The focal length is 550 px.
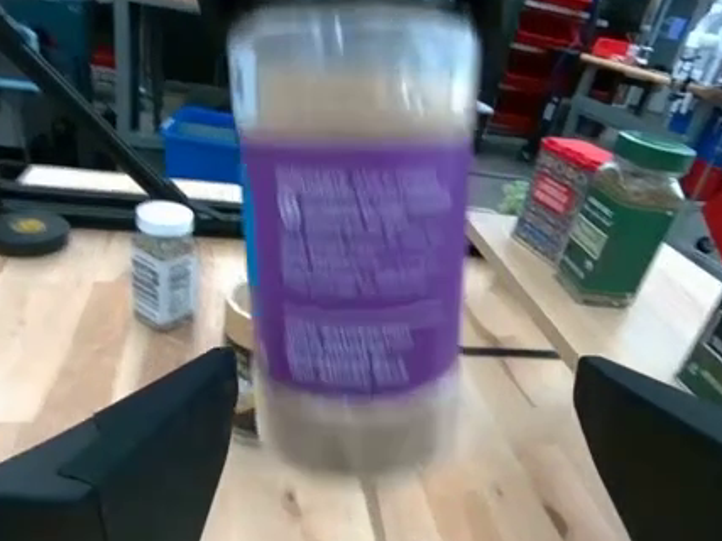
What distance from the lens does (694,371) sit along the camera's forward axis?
0.28m

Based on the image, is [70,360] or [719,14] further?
[719,14]

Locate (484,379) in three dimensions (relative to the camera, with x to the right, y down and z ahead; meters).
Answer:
(0.117, 0.104, 0.519)

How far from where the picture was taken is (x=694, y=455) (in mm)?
74

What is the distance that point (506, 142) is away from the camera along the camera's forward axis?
481.5cm

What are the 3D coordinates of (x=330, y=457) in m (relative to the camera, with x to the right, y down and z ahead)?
(-0.006, 0.036, 0.105)

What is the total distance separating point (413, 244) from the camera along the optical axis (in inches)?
3.86

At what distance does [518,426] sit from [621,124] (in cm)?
377.7

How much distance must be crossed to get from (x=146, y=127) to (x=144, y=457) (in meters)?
2.81

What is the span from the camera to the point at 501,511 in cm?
38.5

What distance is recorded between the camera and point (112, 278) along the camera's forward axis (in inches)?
21.92

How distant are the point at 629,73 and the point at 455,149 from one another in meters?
4.12

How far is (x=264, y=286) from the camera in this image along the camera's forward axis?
0.339ft

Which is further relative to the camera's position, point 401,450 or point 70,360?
point 70,360

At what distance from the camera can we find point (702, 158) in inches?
124.45

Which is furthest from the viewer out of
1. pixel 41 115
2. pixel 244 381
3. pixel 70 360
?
pixel 41 115

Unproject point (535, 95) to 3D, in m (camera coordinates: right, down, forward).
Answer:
(1.463, -1.469, 4.635)

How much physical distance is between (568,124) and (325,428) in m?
4.46

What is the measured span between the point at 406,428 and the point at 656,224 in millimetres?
289

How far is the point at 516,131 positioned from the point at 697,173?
180.9cm

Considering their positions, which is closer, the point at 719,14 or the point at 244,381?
the point at 244,381

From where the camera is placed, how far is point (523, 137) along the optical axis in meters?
4.79

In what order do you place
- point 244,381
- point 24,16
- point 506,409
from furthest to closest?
1. point 24,16
2. point 506,409
3. point 244,381
